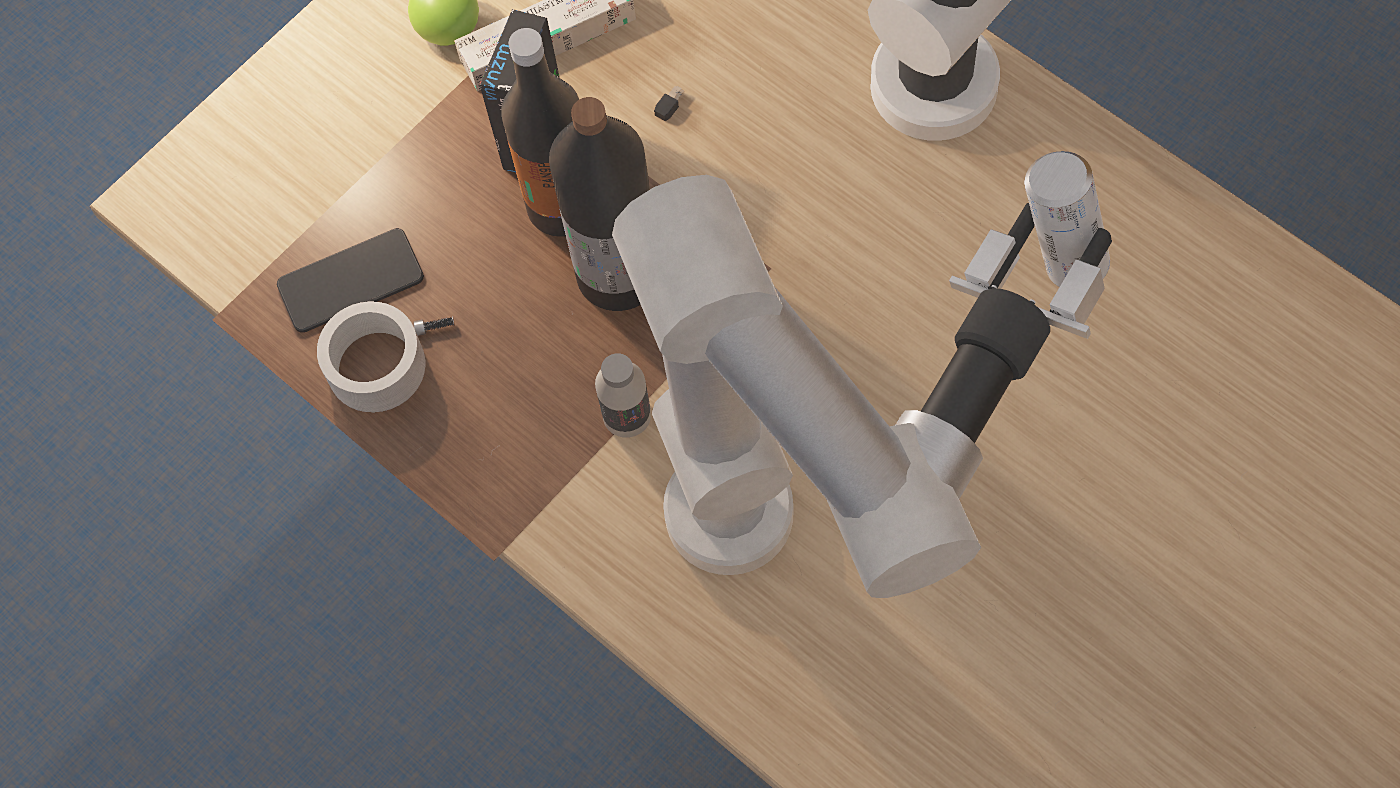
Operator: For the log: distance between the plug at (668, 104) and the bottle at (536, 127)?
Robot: about 0.26 metres
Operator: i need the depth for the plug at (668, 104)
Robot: about 2.12 metres
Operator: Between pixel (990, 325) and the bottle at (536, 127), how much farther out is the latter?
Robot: about 0.32 metres
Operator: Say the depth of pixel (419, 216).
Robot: about 2.10 metres
